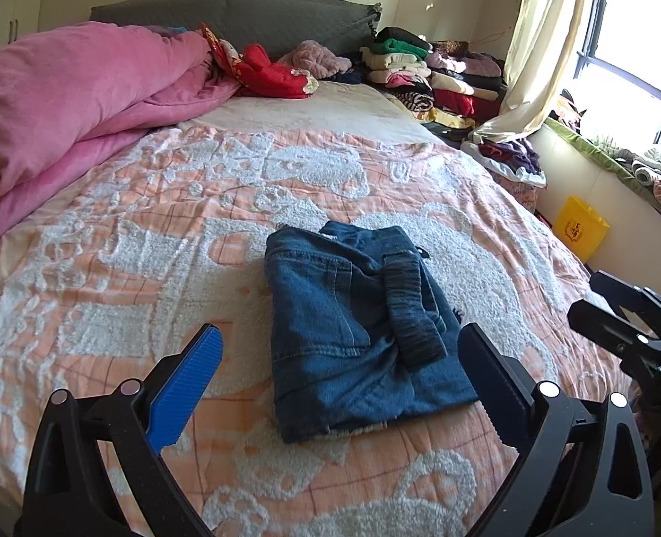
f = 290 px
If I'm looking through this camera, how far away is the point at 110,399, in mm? 58 millimeters
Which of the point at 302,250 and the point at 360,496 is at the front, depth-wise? The point at 360,496
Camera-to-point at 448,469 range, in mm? 188 millimeters
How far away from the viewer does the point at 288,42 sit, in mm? 1479 millimeters
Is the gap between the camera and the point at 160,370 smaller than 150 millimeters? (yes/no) Yes
